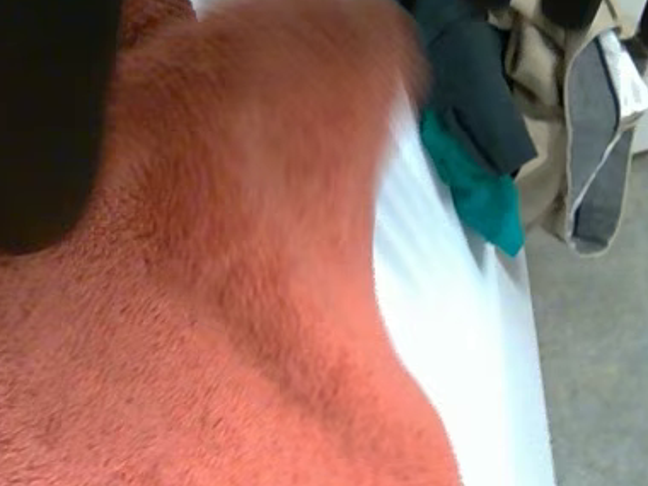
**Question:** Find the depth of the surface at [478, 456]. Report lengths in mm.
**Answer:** The depth is 392 mm.

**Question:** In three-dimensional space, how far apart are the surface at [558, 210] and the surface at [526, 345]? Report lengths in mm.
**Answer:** Roughly 136 mm in a straight line.

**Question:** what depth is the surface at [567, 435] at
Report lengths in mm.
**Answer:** The camera is 635 mm from the surface at [567, 435].

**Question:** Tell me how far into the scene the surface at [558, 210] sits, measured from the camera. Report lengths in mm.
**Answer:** 579 mm or so.

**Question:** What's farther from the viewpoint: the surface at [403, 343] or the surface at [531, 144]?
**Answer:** Looks like the surface at [531, 144].

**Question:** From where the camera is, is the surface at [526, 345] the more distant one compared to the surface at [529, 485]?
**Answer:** yes

